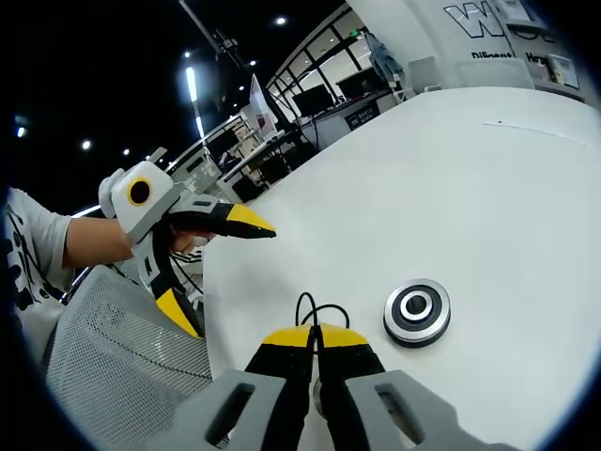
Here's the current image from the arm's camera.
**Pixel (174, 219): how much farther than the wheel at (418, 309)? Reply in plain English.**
In this image, pixel (174, 219) is behind the wheel at (418, 309) by roughly 8.9 cm.

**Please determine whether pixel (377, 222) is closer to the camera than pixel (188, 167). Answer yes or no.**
Yes.

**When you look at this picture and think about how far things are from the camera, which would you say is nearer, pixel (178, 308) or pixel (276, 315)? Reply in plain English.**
Looking at pixel (178, 308) and pixel (276, 315), the camera sits closer to pixel (178, 308).

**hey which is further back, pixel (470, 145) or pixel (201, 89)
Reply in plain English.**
Between pixel (470, 145) and pixel (201, 89), the one lying at greater depth is pixel (201, 89).

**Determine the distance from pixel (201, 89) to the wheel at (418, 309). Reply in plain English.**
Taking depth into account, pixel (201, 89) and the wheel at (418, 309) are 418.1 cm apart.

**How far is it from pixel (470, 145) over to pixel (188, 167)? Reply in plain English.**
The 3D distance between pixel (470, 145) and pixel (188, 167) comes to 564.3 cm.

